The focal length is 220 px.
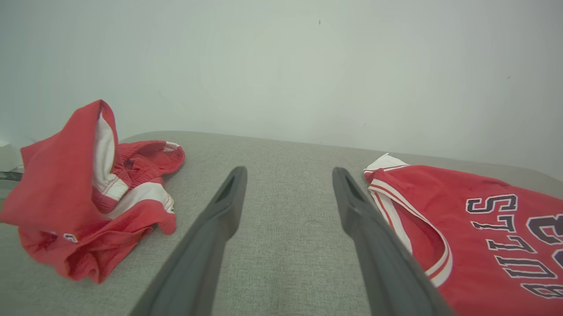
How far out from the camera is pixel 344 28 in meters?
0.521

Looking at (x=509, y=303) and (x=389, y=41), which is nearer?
(x=509, y=303)

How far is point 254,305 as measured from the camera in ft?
0.587

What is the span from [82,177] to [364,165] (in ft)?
1.305

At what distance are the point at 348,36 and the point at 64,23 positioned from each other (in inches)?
28.64

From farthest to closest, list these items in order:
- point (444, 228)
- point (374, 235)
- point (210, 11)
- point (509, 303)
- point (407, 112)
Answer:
point (407, 112)
point (210, 11)
point (444, 228)
point (509, 303)
point (374, 235)

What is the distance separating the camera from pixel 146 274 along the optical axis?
190mm

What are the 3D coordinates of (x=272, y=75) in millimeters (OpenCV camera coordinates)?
(-23, -248, 571)

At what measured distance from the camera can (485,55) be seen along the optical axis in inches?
21.48

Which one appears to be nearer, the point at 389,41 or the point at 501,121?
the point at 389,41

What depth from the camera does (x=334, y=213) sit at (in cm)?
27.2

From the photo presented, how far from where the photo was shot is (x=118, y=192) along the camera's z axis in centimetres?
20.4

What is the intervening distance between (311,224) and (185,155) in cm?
25.5

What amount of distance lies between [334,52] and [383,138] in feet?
0.981

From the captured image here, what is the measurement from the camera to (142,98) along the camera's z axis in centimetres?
59.5

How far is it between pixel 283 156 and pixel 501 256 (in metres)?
0.326

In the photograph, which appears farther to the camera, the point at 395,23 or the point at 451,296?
the point at 395,23

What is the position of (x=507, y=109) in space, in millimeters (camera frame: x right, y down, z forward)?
(698, -175, 611)

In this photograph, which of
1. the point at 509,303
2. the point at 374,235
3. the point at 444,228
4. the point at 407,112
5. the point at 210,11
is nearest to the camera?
the point at 374,235

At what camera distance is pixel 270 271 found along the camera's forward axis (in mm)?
203

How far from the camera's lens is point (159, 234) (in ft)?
0.732

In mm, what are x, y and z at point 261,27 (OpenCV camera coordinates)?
(-50, -347, 518)

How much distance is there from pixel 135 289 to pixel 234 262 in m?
0.088
